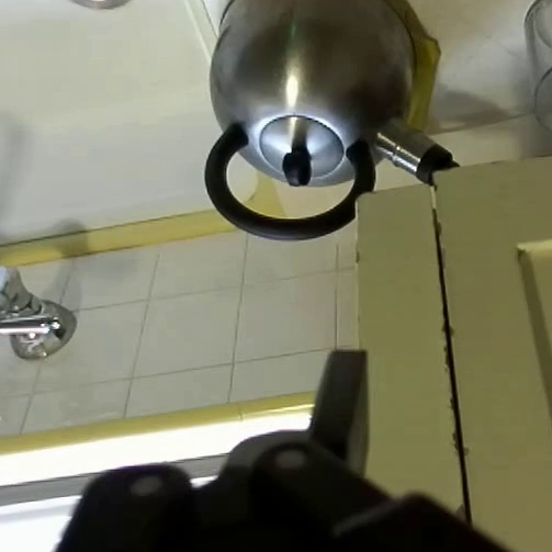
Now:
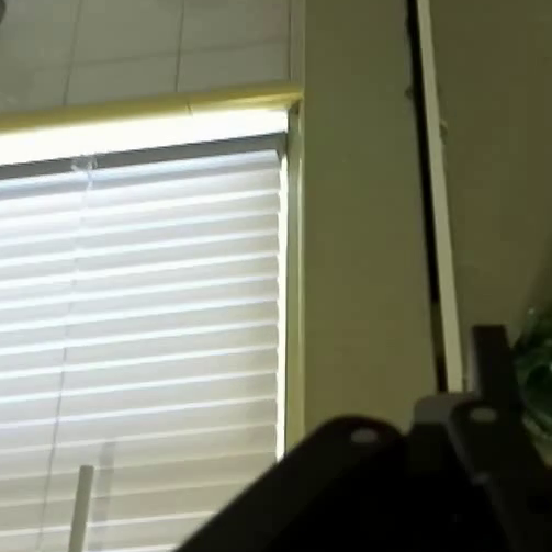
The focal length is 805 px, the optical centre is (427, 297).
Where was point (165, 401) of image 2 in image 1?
out of view
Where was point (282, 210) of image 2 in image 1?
hidden
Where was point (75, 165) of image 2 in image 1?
hidden
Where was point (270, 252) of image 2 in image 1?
out of view
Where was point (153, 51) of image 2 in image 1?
[208, 361]
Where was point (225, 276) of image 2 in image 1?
out of view
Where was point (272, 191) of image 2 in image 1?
hidden
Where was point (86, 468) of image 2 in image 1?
out of view
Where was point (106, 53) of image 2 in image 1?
[166, 364]
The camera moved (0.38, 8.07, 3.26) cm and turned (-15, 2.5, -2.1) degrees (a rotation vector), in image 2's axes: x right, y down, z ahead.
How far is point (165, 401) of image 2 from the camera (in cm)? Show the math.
Same point in image 1: out of view, so can't triangulate
Estimated depth ≈ 63.6 cm
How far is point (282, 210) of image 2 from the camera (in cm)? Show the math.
Same point in image 1: hidden, so can't triangulate
Estimated depth ≈ 70.5 cm
